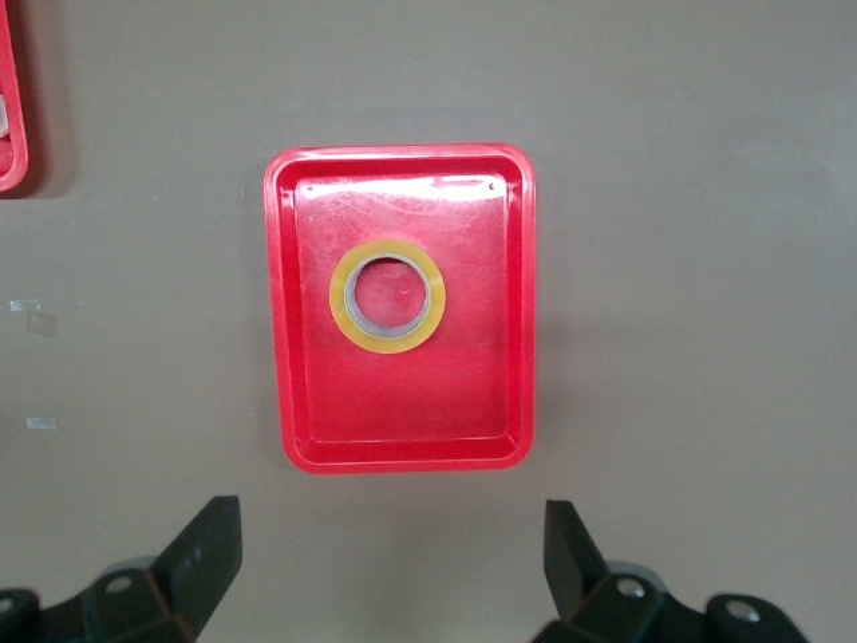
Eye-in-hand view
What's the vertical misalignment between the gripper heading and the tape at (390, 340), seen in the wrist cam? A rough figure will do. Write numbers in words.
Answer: Up three millimetres.
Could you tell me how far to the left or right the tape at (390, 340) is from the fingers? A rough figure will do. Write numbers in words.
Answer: Left twenty-six millimetres.
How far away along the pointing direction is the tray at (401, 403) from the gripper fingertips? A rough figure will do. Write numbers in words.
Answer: Three hundred ninety-seven millimetres.
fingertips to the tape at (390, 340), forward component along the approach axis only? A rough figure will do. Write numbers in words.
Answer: Three hundred forty-four millimetres.
